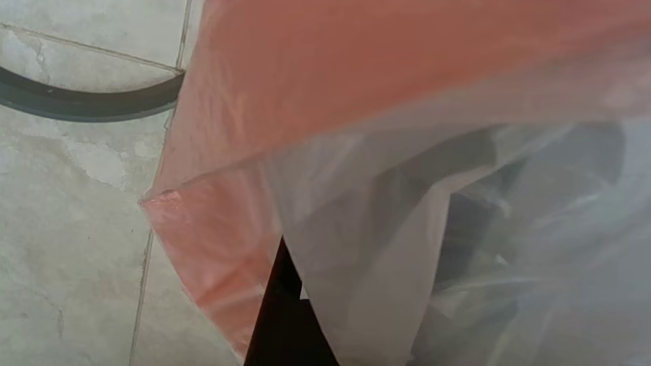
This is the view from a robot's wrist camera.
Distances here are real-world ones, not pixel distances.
What is the Euclidean distance between point x=6, y=346 and point x=89, y=25? A rough figure will do. Spell it out.

thirty-three centimetres

am i right that point x=71, y=148 is further from camera than point x=126, y=254

no

does point x=95, y=337 sit further than 20 centimetres away from the lens

yes

Pick the farther one: point x=44, y=112 or point x=6, y=346.

point x=6, y=346

Estimate depth: point x=89, y=25. A rough figure will do. Spell it out.

thirty centimetres

